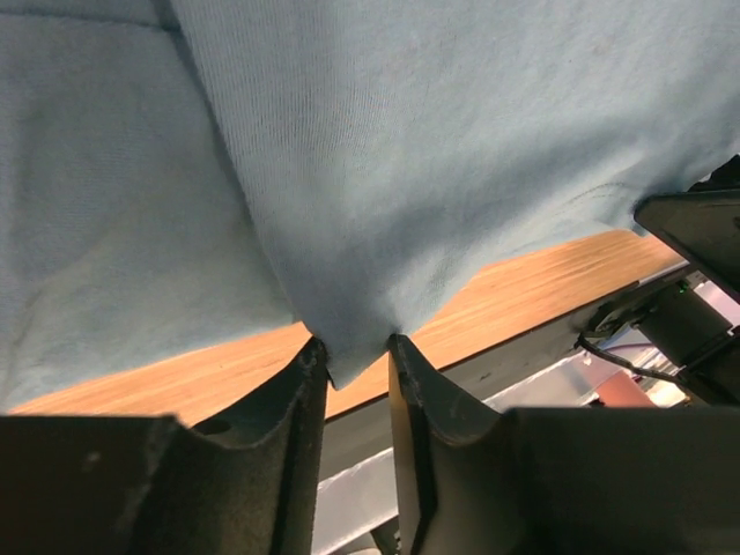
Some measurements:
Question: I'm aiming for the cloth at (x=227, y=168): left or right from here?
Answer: left

